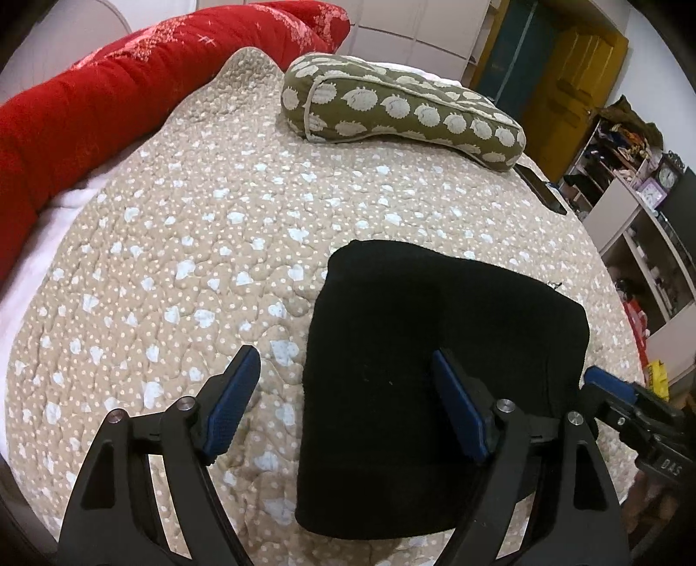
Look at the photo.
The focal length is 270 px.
So how far away from us is pixel (x=338, y=385) in this picture? -> 124 mm.
Find the distance between pixel (x=503, y=417) and the camera. -> 66 mm.
Depth-wise, which is further back, pixel (x=281, y=132) or pixel (x=354, y=501)? -> Pixel (x=281, y=132).
How far from the camera would you say pixel (x=429, y=327) is? -> 144 mm.
How far off is pixel (x=503, y=417) from pixel (x=328, y=114)? -> 347 mm.
camera to pixel (x=563, y=185) distance pls -> 1676 mm.
